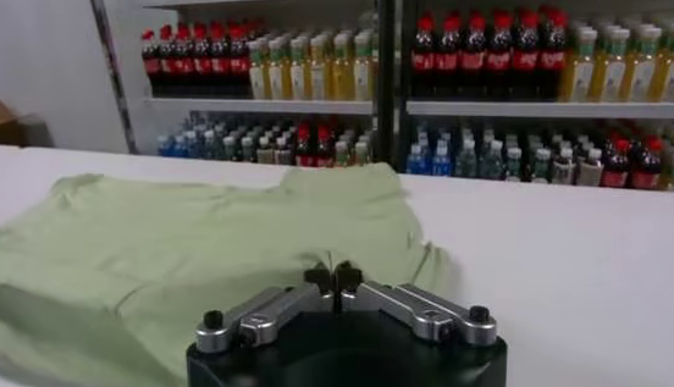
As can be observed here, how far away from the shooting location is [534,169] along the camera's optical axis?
4.165ft

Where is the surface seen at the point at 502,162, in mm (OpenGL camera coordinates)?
(522, 97, -1294)

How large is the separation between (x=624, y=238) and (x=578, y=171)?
0.909m

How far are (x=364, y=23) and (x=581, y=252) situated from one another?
1261mm

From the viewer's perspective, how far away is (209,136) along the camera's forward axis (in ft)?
4.968

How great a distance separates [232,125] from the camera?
1638 mm

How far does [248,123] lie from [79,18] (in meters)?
1.304

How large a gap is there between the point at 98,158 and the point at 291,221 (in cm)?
46.1

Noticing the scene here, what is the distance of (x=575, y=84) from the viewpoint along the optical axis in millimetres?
1156

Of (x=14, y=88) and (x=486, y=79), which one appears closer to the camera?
(x=486, y=79)

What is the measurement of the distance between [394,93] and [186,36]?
79.5 centimetres

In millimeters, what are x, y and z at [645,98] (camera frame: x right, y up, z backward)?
(848, 262, -1132)

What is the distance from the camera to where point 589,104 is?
114.3cm

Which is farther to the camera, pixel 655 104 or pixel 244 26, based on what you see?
pixel 244 26

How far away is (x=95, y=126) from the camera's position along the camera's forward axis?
243.8cm

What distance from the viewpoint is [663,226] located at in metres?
0.462

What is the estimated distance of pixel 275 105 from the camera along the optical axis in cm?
137.2

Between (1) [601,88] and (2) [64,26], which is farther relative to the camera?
(2) [64,26]

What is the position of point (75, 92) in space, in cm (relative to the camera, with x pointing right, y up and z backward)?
(-157.8, 60.9, -235.7)

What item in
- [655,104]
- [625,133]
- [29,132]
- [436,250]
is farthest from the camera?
[29,132]

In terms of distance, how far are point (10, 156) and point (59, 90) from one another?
6.540 feet

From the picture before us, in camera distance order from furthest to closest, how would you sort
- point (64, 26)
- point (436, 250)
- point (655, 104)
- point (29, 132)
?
point (29, 132) > point (64, 26) > point (655, 104) > point (436, 250)

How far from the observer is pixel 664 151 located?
1.181 m
